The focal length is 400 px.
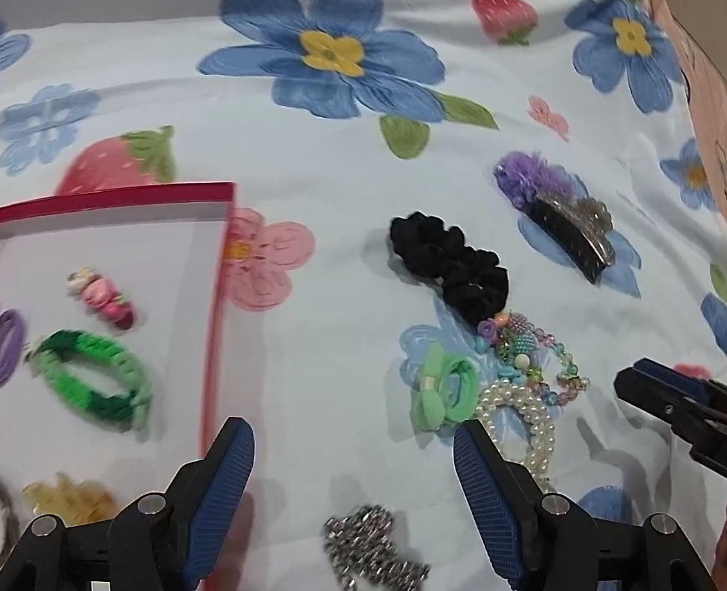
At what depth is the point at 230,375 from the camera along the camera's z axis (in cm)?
19.1

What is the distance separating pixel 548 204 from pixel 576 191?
0.05 meters

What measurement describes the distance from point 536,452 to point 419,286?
0.12 meters

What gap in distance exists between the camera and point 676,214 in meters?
0.46

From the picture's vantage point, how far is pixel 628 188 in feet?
1.63

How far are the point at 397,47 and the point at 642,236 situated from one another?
38.1 cm

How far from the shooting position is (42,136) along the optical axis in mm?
257

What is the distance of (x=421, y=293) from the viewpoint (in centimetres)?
24.9

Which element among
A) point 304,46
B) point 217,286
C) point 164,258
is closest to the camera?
point 217,286

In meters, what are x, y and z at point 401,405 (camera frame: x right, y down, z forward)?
(0.020, 0.058, 0.204)

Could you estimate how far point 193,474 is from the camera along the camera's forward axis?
0.08 meters

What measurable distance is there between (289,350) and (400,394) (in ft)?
0.21

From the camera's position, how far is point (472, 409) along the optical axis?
20.3 cm

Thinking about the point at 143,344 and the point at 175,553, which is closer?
the point at 175,553

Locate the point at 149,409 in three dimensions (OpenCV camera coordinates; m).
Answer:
(-0.105, 0.054, 0.169)

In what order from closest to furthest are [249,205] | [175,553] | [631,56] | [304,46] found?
1. [175,553]
2. [249,205]
3. [304,46]
4. [631,56]

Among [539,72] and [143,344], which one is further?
[539,72]

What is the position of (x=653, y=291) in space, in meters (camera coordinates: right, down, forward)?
(0.303, -0.010, 0.334)

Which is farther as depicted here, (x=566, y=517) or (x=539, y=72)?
(x=539, y=72)

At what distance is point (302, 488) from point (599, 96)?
670 millimetres

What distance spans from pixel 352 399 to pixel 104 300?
14.7 cm

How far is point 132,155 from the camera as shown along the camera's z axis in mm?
258

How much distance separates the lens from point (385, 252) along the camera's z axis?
0.26m
